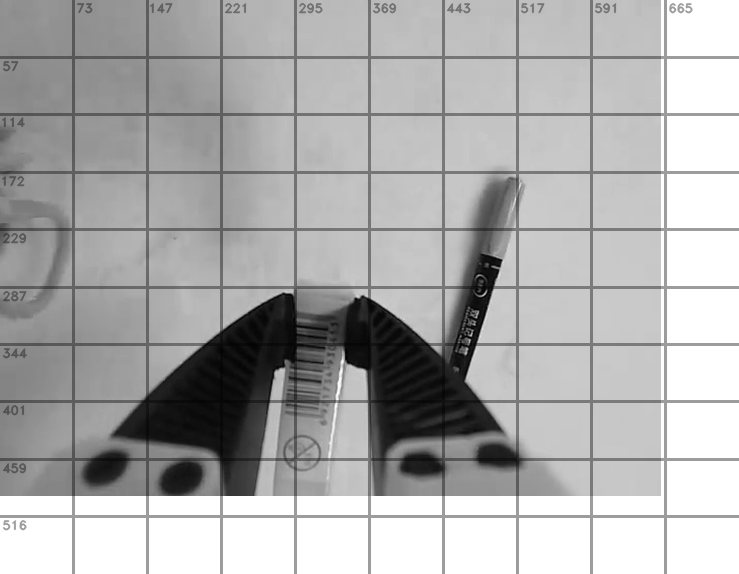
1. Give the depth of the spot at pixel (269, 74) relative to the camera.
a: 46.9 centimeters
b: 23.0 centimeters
b
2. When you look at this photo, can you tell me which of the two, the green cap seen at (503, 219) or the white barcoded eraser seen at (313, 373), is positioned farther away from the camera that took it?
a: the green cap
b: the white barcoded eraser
a
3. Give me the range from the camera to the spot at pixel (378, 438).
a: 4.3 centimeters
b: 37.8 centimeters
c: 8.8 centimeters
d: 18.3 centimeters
c
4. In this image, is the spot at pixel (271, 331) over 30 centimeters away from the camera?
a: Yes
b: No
b
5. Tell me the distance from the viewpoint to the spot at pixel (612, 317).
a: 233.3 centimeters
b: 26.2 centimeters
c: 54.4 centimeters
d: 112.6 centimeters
b
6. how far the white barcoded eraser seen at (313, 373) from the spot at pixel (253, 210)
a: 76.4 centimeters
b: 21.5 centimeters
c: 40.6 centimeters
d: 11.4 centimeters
d
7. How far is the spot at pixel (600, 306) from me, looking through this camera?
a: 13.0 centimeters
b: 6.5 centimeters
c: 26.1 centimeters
c
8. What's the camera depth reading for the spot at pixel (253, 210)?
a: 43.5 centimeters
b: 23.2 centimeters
b
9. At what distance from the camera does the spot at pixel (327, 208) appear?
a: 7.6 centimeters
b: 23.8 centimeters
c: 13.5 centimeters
b
